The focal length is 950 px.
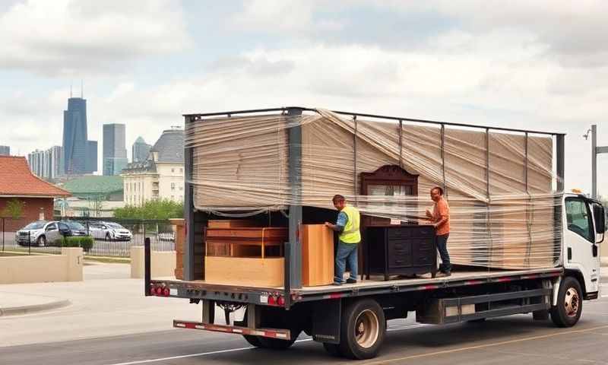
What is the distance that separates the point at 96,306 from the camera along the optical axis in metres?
21.1

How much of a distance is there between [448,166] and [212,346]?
4488 millimetres

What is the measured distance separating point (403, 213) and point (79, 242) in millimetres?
29133

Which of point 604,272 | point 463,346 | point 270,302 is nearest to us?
point 270,302

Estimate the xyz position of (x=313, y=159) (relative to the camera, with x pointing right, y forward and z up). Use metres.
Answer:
(0.12, 12.41, 0.30)

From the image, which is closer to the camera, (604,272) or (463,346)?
(463,346)

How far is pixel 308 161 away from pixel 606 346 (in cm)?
543

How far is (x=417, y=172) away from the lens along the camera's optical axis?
14.1 meters

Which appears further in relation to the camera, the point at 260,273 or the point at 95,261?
the point at 95,261

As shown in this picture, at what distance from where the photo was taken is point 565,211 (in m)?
16.7

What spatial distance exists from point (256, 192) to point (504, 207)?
496 centimetres

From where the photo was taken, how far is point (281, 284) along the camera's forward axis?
12109mm

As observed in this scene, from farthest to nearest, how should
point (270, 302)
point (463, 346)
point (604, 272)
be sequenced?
point (604, 272), point (463, 346), point (270, 302)

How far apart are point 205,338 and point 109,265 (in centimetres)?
2082

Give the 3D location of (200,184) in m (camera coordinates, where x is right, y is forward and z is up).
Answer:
(-1.44, 13.27, -0.03)

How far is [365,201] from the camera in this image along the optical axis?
13102 mm

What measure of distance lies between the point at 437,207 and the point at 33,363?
6.04 metres

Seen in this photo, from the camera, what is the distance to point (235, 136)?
12875 millimetres

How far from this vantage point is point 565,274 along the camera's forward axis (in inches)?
651

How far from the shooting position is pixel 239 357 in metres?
13.2

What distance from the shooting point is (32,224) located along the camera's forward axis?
47531 millimetres

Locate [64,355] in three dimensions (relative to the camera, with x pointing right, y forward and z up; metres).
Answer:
(-3.38, 13.43, -2.43)

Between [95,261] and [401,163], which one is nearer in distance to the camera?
[401,163]
